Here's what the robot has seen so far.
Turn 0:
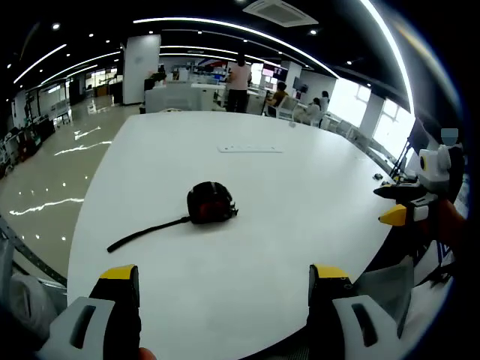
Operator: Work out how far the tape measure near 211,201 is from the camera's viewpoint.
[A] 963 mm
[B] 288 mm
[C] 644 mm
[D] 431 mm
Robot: B
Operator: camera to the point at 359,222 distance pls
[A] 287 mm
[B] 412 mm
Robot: B
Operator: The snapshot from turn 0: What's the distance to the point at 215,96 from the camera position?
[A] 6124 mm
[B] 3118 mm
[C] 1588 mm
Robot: B
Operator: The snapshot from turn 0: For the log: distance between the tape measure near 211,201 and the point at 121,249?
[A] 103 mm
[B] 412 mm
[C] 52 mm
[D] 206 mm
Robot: D
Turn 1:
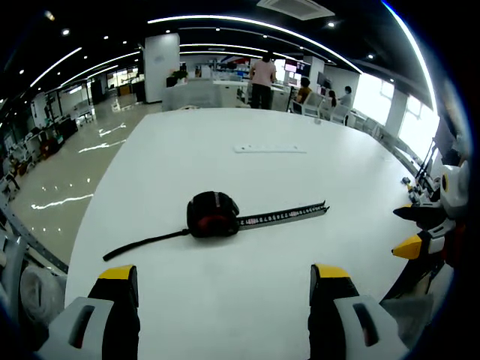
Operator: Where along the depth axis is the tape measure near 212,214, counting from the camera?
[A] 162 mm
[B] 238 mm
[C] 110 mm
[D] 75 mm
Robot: B
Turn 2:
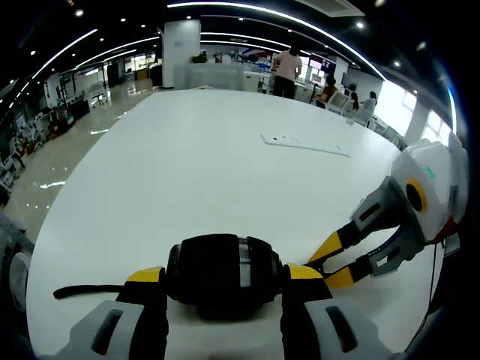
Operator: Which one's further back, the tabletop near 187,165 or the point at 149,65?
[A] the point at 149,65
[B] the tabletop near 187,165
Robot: A
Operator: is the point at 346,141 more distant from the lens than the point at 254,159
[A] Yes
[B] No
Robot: A
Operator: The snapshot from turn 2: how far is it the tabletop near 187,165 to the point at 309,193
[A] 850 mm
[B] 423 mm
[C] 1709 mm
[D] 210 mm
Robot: D
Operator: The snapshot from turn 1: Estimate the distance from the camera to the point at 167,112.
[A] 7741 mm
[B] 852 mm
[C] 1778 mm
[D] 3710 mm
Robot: B
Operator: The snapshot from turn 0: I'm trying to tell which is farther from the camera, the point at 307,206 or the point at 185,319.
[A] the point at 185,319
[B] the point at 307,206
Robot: B
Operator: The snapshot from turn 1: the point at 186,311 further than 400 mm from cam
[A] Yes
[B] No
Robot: B
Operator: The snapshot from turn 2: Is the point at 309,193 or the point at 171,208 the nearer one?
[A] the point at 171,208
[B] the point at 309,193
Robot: A
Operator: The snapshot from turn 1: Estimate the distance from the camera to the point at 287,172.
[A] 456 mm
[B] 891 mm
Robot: A
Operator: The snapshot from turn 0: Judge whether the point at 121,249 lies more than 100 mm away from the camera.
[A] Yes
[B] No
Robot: A
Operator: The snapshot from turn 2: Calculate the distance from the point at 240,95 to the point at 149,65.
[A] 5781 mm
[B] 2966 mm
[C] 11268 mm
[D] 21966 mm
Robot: A
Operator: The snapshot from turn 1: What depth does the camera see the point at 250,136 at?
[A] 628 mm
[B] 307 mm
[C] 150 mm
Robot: A
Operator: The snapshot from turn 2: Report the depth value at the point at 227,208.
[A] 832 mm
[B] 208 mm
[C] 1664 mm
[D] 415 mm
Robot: B
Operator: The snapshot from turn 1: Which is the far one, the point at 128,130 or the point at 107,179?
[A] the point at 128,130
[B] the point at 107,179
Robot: A
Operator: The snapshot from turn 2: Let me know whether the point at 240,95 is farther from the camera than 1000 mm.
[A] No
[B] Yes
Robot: A
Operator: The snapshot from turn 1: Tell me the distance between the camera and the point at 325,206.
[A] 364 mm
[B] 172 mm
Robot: A
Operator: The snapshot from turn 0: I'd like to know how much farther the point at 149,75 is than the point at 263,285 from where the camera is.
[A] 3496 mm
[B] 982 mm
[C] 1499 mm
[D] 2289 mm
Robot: A
